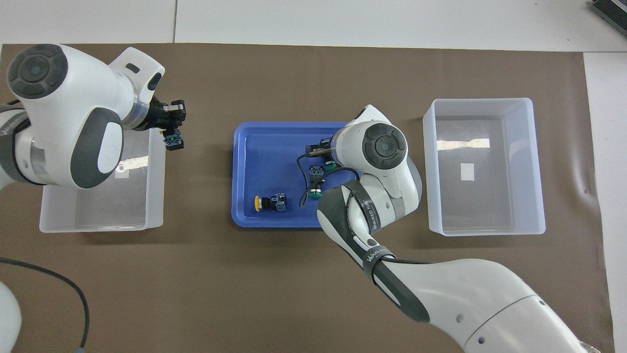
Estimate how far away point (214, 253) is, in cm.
85.3
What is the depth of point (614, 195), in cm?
88.4
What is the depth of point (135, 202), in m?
0.857
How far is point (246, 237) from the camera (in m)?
0.854
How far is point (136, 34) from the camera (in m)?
0.935
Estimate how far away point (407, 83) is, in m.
0.923
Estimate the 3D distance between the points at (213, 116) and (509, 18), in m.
0.879
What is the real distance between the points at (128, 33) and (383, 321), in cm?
103.0
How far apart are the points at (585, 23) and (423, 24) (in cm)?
46.2
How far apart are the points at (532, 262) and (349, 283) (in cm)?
47.1
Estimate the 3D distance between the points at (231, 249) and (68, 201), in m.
0.429
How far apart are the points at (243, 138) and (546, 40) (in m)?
0.880
